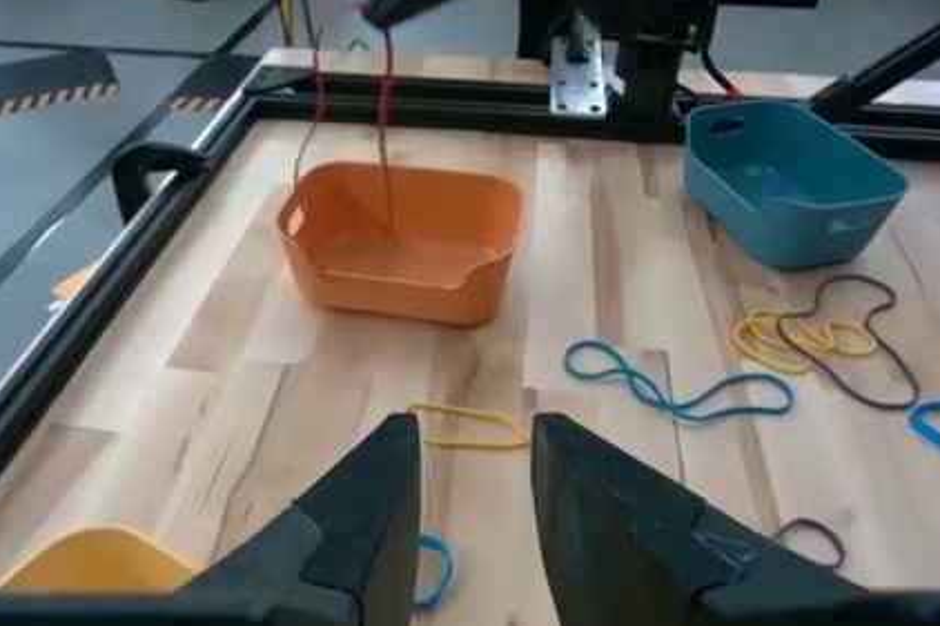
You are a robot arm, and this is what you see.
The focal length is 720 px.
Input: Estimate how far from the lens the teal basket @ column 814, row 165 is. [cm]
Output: The range from the camera to the teal basket @ column 814, row 165 is 56.4 centimetres.
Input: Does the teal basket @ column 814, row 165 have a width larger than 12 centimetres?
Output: Yes.
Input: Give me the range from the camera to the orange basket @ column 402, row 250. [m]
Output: Looking through the camera, the orange basket @ column 402, row 250 is about 0.526 metres away.
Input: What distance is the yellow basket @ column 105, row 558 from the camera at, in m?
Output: The yellow basket @ column 105, row 558 has a depth from the camera of 0.294 metres.
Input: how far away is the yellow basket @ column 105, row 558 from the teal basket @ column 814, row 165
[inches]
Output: The direct distance between the teal basket @ column 814, row 165 and the yellow basket @ column 105, row 558 works out to 22.1 inches.
